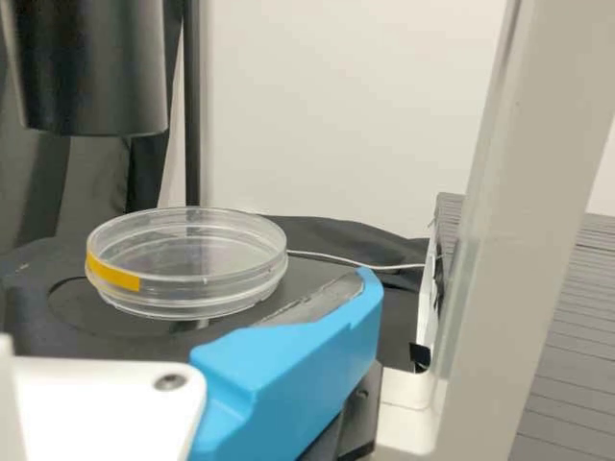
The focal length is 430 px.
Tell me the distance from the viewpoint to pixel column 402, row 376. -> ~178 mm
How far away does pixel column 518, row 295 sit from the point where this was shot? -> ~116 mm
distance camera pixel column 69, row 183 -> ~766 mm
